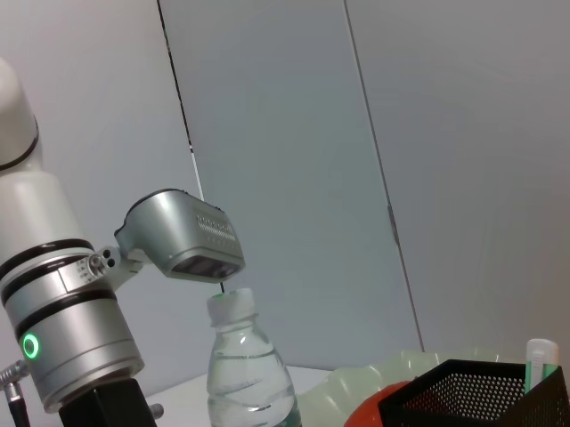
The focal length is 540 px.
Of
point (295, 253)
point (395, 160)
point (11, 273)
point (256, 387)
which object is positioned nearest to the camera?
point (11, 273)

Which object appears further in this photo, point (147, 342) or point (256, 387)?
point (147, 342)

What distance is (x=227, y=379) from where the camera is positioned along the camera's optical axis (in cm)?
35.0

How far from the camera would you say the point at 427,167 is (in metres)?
0.585

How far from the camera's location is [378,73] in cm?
61.3

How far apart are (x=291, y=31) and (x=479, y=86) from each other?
28.1cm

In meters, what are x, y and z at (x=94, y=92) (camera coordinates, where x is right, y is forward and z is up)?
(-0.312, 0.865, 0.194)

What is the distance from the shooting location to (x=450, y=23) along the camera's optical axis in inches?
21.18

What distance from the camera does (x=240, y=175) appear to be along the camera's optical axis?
847 mm

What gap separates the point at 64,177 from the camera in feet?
2.709

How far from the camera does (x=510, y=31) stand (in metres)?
0.495

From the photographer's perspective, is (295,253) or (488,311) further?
(295,253)

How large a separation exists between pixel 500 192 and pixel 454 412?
0.264 metres

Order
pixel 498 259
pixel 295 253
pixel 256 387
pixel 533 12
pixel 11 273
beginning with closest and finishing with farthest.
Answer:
pixel 11 273, pixel 256 387, pixel 533 12, pixel 498 259, pixel 295 253

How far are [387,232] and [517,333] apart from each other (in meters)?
0.178

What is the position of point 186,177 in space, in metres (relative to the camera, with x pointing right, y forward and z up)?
(-0.181, 0.934, 0.065)

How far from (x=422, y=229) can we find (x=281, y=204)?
0.242 metres

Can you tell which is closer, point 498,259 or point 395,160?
point 498,259

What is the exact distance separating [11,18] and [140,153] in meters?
0.269

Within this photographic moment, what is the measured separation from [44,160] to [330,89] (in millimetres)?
447

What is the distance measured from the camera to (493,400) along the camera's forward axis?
319 millimetres

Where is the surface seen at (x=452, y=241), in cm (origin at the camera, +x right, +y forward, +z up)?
(17.3, 57.8, -2.9)

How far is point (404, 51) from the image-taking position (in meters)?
0.582
